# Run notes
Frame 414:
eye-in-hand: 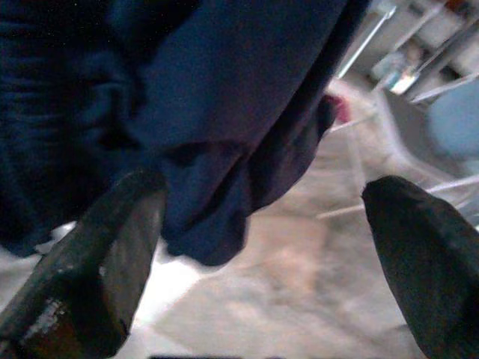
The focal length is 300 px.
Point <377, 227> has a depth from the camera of 9 centimeters.
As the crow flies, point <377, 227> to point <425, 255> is 2 centimeters.
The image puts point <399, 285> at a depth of 8 centimeters.
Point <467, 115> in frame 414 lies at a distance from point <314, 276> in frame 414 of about 68 centimeters.
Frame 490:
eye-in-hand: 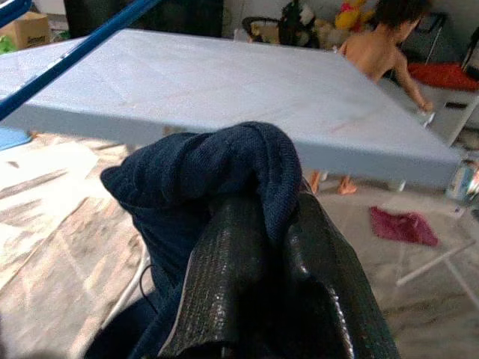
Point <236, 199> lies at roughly 8 centimeters from the camera.
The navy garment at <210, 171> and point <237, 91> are 46 centimeters apart.
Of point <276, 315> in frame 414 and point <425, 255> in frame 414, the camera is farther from point <276, 315> in frame 414.
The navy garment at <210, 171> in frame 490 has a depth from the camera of 8 centimeters.
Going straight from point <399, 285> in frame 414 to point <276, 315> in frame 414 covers 92 centimeters.
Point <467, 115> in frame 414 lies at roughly 91 centimeters from the camera.
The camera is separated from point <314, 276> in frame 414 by 102 centimeters.
